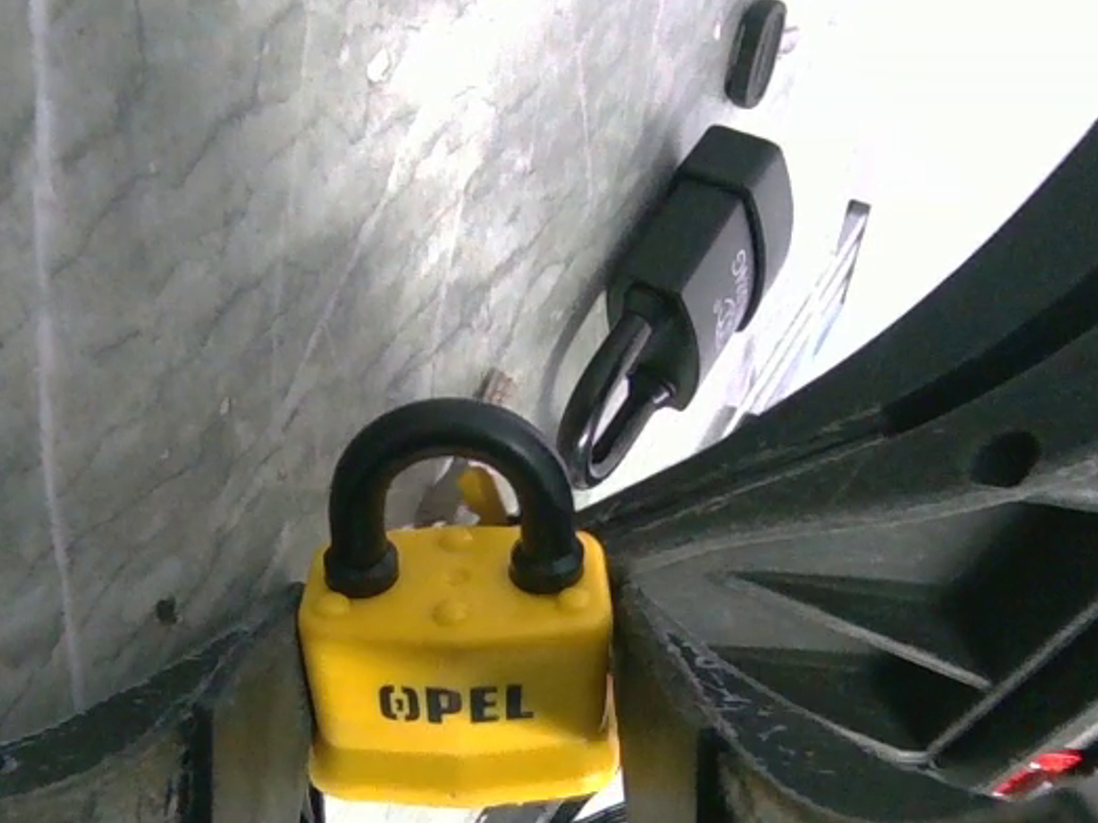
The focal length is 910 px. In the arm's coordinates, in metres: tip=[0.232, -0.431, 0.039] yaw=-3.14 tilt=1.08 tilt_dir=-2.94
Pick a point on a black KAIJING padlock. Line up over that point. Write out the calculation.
Black KAIJING padlock: at (693, 273)
Where the gripper would land: (348, 550)
Error right in the picture ≈ 0.097 m
Error up in the picture ≈ 0.016 m
Picture right, in the arm's axes = (cos(yaw), sin(yaw)) = (cos(-3.14), sin(-3.14)) = (-1.000, -0.002)
Picture up, in the arm's axes = (-sin(yaw), cos(yaw)) = (0.002, -1.000)
Move = error right × picture right + error up × picture up = 0.097 × (-1.000, -0.002) + 0.016 × (0.002, -1.000) = (-0.097, -0.016) m
New position = tip + move = (0.232, -0.431) + (-0.097, -0.016) = (0.135, -0.447) m
Length of the move = √((-0.097)² + (-0.016)²) = 0.098 m
Already lined up (within 0.02 m)? 0.098 ≥ 0.02, so no
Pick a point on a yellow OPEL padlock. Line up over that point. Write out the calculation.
Yellow OPEL padlock: at (452, 620)
Where the gripper would land: (348, 550)
Error right in the picture ≈ -0.018 m, ignoring height (the point only appears right of the landing spot because of the viewpoint)
Error up in the picture ≈ 0.018 m, ignoring height (the point only appears below the landing spot because of the viewpoint)
Picture right, in the arm's axes = (cos(yaw), sin(yaw)) = (cos(-3.14), sin(-3.14)) = (-1.000, -0.002)
Picture up, in the arm's axes = (-sin(yaw), cos(yaw)) = (0.002, -1.000)
Move = error right × picture right + error up × picture up = -0.018 × (-1.000, -0.002) + 0.018 × (0.002, -1.000) = (0.018, -0.018) m
New position = tip + move = (0.232, -0.431) + (0.018, -0.018) = (0.250, -0.449) m
Length of the move = √(0.018² + (-0.018)²) = 0.025 m
Already lined up (within 0.02 m)? 0.025 ≥ 0.02, so no
